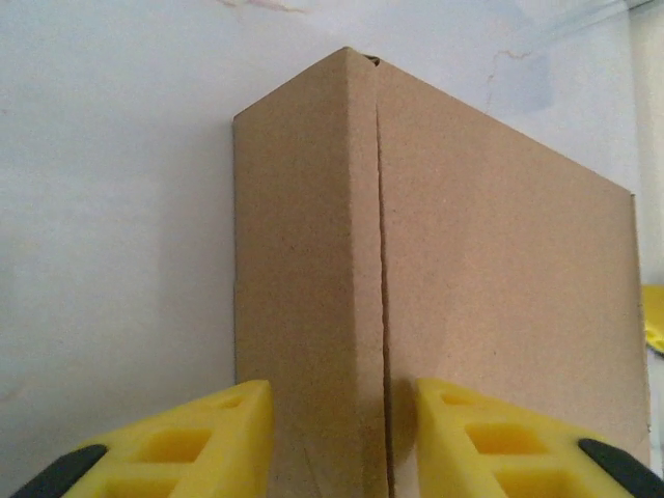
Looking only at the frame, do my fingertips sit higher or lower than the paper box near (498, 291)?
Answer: Lower.
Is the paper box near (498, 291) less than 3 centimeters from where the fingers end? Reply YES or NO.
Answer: NO.
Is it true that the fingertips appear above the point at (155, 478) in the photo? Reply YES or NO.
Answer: YES.
